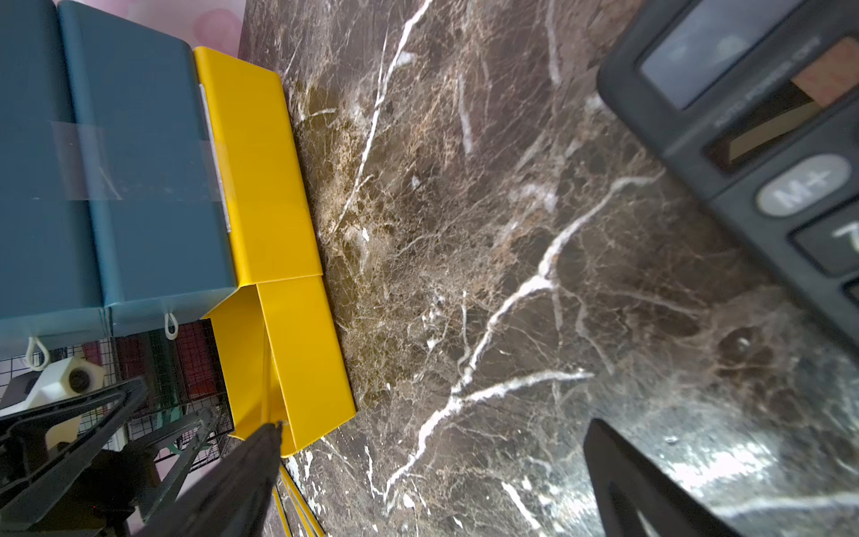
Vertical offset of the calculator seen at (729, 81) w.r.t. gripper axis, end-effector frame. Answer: Up by 3.7 inches
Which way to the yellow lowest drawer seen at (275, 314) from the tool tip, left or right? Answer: Left
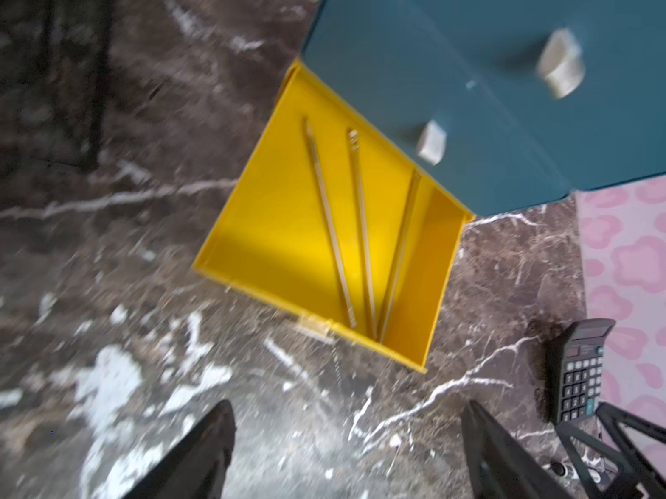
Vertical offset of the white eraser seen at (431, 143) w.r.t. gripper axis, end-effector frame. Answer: Up by 2.6 inches
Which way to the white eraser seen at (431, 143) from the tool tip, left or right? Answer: Right
